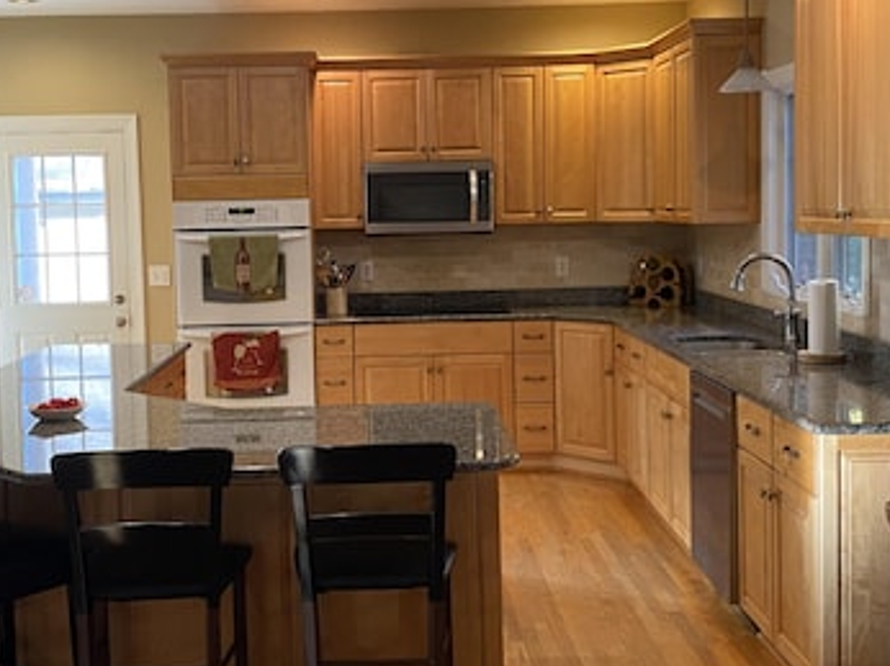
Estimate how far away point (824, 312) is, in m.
4.297
